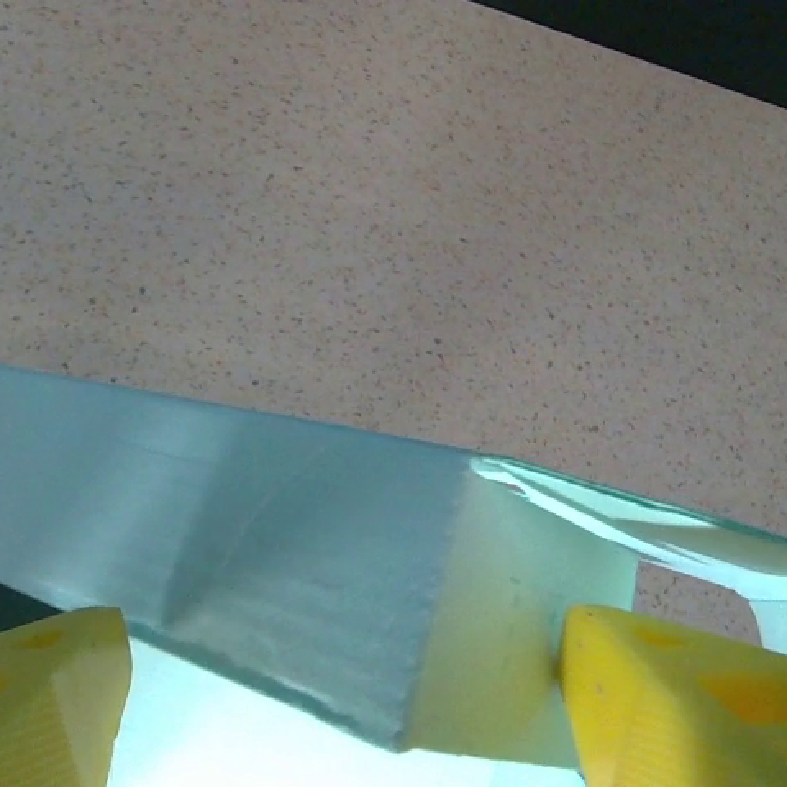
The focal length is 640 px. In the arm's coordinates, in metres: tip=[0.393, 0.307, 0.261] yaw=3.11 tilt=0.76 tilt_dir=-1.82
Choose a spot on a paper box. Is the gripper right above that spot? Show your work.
Paper box: pixel (215, 525)
Going straight down, the gripper lands at: (343, 638)
Error right in the image ≈ -0.020 m
Error up in the image ≈ 0.016 m
Image right, in the arm's axes = (cos(yaw), sin(yaw)) = (cos(3.11), sin(3.11)) = (-1.000, 0.032)
Image up, in the arm's axes = (-sin(yaw), cos(yaw)) = (-0.032, -1.000)
Move = error right × image right + error up × image up = -0.020 × (-1.000, 0.032) + 0.016 × (-0.032, -1.000) = (0.019, -0.017) m
Goal = tip + move = (0.393, 0.307) + (0.019, -0.017) = (0.412, 0.290) m
Distance to move = √(0.019² + (-0.017)²) = 0.025 m
Lined up (within 0.02 m)? 0.025 ≥ 0.02, so no
